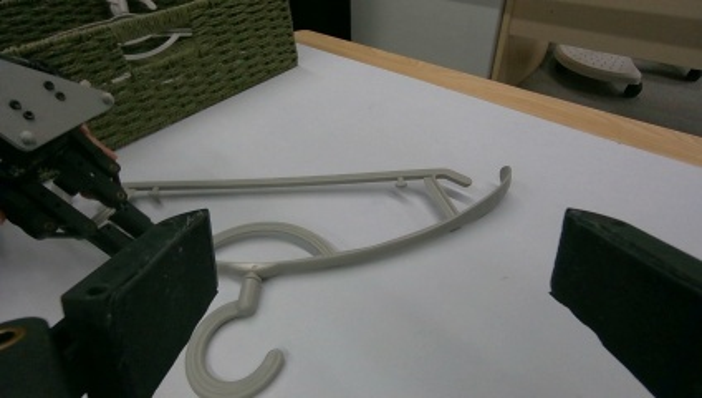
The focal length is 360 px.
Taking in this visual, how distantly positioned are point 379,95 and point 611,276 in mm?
412

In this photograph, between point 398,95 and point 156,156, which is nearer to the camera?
point 156,156

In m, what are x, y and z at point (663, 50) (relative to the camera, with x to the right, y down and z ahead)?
(0.956, -0.452, 1.094)

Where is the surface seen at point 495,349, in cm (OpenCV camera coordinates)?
(8.8, 9.1, 21.7)

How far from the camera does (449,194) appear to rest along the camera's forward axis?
320 millimetres

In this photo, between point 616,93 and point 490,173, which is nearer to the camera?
point 490,173

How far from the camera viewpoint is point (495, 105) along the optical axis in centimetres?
42.6

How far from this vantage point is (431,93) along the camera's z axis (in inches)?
17.97

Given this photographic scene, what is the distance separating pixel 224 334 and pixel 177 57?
13.14 inches

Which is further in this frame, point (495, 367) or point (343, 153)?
point (343, 153)

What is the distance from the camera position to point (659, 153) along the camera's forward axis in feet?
1.213

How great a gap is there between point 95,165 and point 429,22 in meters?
1.532

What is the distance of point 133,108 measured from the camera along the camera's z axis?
1.321 ft

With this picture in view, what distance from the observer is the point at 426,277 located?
0.845 feet

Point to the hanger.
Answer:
(331, 178)

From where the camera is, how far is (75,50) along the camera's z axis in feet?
1.137

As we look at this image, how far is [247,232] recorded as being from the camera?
297 millimetres

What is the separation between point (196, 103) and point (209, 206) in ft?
0.624
